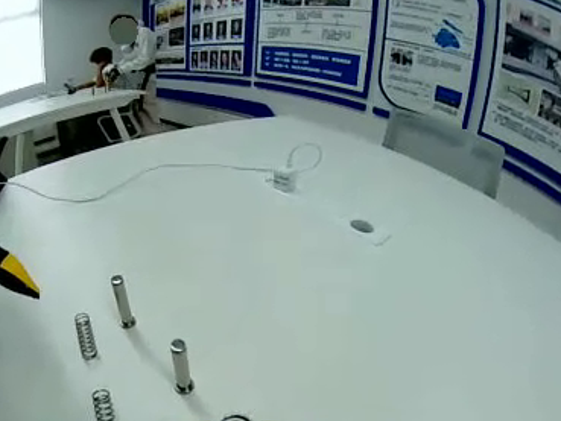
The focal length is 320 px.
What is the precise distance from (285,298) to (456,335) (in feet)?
0.707

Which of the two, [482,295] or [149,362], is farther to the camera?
[482,295]

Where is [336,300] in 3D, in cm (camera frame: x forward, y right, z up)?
(35.2, 6.6, -10.0)

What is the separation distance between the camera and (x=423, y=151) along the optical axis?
1000mm

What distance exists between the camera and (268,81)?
9.058 feet

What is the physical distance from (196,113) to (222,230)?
11.421ft

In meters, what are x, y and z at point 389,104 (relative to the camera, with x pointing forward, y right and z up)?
(2.079, 0.771, 0.764)

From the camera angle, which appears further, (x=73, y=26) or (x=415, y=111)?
(x=73, y=26)

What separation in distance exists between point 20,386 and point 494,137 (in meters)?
2.236

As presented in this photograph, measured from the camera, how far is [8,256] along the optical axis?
20.5cm

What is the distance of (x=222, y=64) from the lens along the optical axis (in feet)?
10.108

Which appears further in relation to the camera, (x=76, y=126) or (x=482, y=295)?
(x=76, y=126)

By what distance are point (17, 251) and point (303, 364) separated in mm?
431

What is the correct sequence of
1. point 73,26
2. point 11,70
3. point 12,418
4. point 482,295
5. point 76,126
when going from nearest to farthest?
point 12,418 → point 482,295 → point 76,126 → point 11,70 → point 73,26

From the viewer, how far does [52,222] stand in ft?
1.419

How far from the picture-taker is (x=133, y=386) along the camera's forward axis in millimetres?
218

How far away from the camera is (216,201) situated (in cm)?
53.8

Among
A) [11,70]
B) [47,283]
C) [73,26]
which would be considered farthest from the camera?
[73,26]

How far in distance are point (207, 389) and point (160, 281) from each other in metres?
0.153

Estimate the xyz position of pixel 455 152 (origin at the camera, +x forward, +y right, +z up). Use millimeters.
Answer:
(958, 588, 217)

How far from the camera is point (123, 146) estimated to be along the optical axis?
80.2 centimetres

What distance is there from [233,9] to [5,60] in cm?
288.8

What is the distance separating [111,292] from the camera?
1.033ft
